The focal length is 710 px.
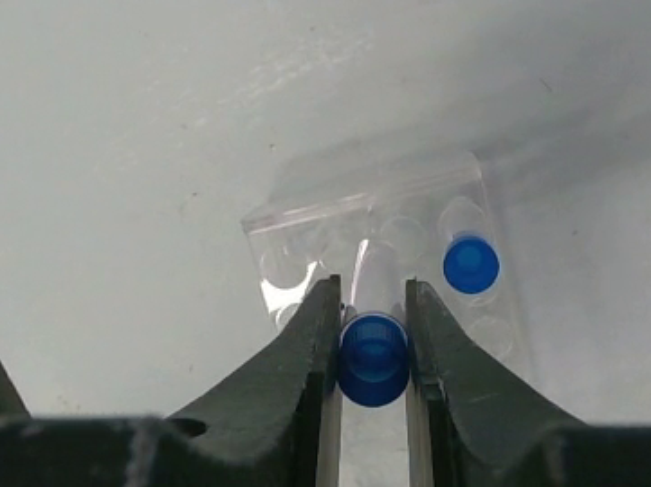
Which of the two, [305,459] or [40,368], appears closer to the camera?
[305,459]

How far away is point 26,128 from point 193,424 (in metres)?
0.212

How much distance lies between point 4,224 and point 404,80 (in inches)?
6.16

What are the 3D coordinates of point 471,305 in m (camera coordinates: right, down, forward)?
(0.053, 0.022, 0.252)

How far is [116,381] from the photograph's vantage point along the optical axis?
0.278 metres

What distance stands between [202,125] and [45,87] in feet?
0.190

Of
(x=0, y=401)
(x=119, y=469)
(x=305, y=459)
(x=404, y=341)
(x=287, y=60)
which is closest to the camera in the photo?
(x=119, y=469)

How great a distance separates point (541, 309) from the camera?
0.249 meters

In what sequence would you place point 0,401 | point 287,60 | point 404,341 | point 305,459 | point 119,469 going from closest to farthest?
point 119,469, point 305,459, point 404,341, point 287,60, point 0,401

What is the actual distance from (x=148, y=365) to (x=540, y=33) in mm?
186

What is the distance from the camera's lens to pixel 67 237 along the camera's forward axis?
26.7 centimetres

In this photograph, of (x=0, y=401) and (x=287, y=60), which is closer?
(x=287, y=60)

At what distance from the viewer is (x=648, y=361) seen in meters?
0.248

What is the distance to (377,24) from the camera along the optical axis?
0.234 meters

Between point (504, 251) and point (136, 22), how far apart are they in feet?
0.494

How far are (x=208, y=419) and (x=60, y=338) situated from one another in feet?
0.708

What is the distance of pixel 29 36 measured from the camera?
0.251 m

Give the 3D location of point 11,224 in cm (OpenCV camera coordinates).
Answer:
(-11.5, -0.7, 26.9)

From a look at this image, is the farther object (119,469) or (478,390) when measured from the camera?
(478,390)

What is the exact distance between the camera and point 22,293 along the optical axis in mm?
275

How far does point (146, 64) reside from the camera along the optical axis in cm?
24.8

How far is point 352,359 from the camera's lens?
0.127 metres

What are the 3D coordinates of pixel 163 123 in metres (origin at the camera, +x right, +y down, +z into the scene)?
(-0.057, -0.042, 0.252)
